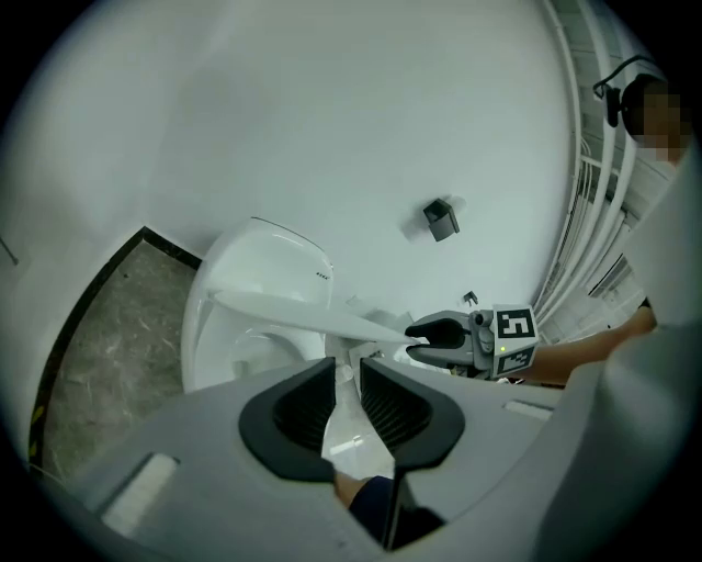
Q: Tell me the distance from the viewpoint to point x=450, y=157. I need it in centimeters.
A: 58.5 centimeters, roughly.
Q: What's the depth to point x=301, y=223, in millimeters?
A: Maybe 696 millimeters.
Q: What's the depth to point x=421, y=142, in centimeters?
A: It's roughly 53.4 centimeters from the lens.
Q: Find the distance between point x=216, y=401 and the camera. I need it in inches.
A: Around 2.0 inches.
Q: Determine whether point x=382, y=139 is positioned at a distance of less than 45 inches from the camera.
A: Yes
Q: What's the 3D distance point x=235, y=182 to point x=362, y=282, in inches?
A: 33.0 inches or so.
